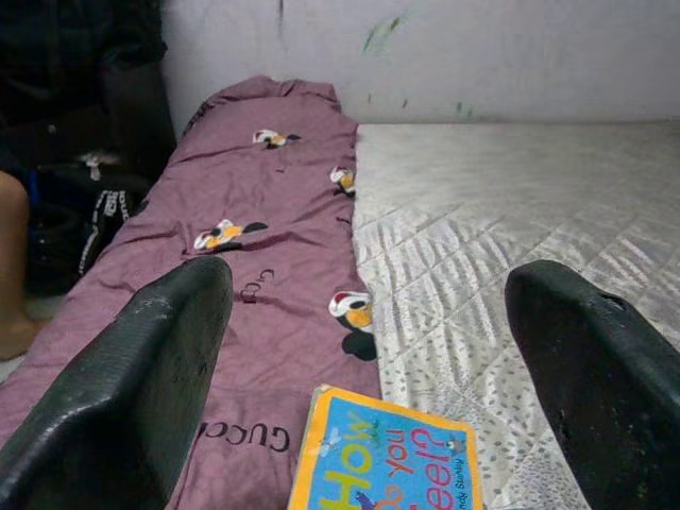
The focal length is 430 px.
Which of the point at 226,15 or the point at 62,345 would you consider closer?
the point at 62,345

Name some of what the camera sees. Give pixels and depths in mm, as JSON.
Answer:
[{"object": "book", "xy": [385, 456], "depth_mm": 445}]

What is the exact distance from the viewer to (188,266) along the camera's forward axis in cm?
9.1

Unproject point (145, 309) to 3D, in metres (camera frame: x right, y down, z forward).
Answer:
(-0.032, 0.009, 0.071)

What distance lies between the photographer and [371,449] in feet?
1.469

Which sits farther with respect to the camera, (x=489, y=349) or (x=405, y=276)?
(x=405, y=276)

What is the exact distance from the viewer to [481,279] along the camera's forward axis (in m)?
0.726

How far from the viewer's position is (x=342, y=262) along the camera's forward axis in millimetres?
721

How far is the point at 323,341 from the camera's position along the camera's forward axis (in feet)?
1.896

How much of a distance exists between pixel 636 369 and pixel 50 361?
659 mm

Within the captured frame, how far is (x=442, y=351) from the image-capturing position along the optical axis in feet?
1.952

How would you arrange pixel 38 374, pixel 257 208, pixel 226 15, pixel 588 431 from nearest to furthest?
pixel 588 431 → pixel 38 374 → pixel 257 208 → pixel 226 15

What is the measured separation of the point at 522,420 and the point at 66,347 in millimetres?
586

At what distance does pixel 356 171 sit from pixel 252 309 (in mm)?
580

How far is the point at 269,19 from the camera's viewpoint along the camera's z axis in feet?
4.278

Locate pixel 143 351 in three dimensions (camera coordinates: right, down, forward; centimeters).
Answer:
(-2.9, 1.4, 6.2)

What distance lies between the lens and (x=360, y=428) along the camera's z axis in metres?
0.465

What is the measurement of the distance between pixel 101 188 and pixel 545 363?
4.269 ft
